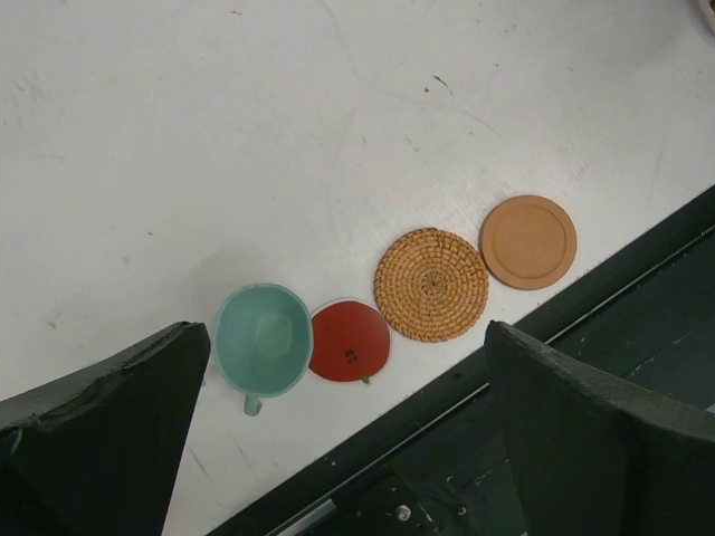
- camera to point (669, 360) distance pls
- Approx. 45.7 cm.
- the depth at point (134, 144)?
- Approx. 48.1 cm.
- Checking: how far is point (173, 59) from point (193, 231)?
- Approx. 17.6 cm.
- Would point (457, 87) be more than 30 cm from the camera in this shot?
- Yes.
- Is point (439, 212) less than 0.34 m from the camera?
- No.
